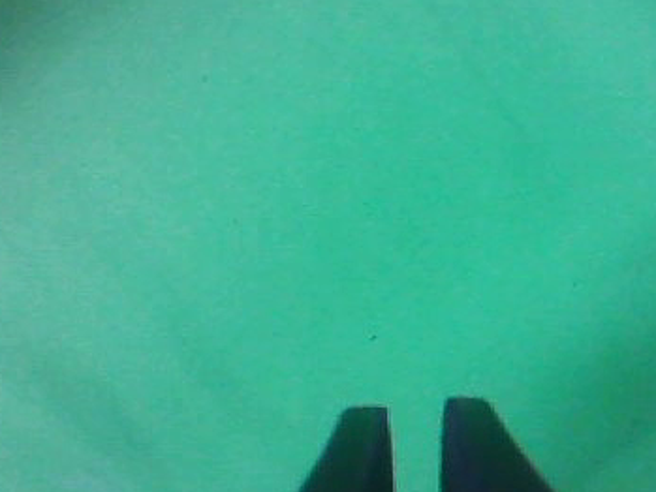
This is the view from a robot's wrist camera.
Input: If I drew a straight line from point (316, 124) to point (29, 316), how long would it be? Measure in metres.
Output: 0.095
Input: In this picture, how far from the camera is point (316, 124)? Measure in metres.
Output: 0.253
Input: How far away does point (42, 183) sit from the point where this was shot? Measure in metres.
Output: 0.264
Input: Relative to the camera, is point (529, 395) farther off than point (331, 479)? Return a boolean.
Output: True
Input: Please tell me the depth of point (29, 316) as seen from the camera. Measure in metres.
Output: 0.265
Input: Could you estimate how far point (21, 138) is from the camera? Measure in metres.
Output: 0.265
